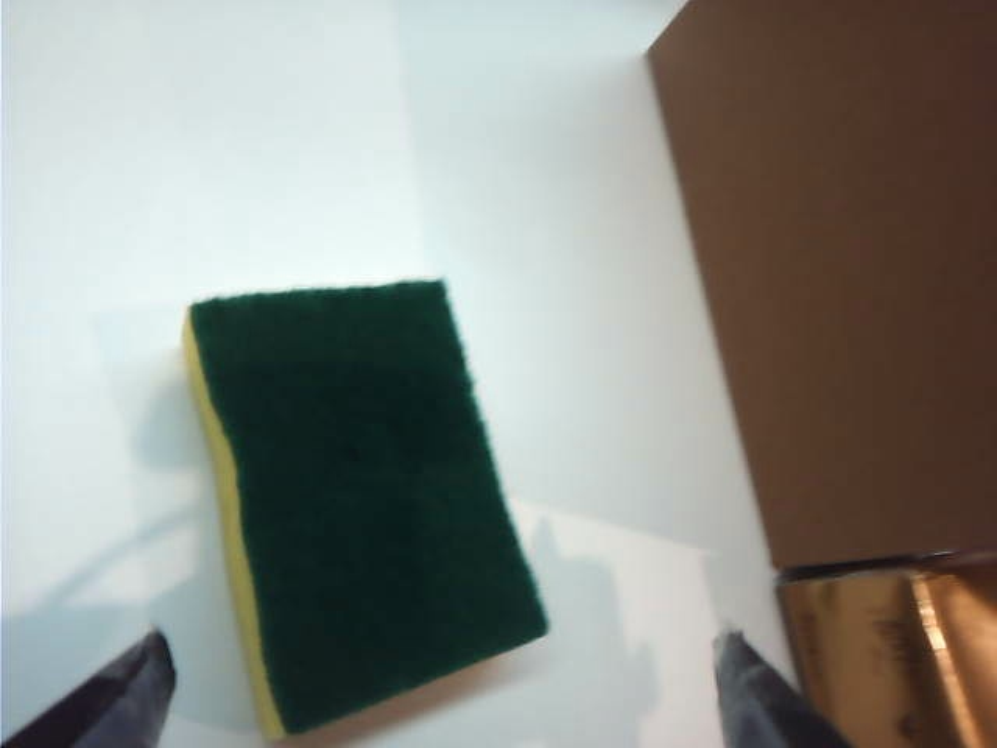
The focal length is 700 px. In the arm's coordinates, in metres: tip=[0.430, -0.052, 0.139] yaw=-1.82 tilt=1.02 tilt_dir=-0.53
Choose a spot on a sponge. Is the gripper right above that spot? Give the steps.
Sponge: at (379, 572)
Where the gripper would land: (326, 680)
Offset right in the image ≈ 0.008 m
Offset up in the image ≈ 0.024 m
Image right, in the arm's axes = (cos(yaw), sin(yaw)) = (cos(-1.82), sin(-1.82)) = (-0.247, -0.969)
Image up, in the arm's axes = (-sin(yaw), cos(yaw)) = (0.969, -0.247)
Move = offset right * image right + offset up * image up = 0.008 * (-0.247, -0.969) + 0.024 * (0.969, -0.247) = (0.021, -0.014) m
Target = tip + move = (0.430, -0.052) + (0.021, -0.014) = (0.451, -0.066) m
Distance to move = sqrt(0.021^2 + (-0.014)^2) = 0.025 m
Lined up (within 0.02 m)? 0.025 >= 0.02, so no
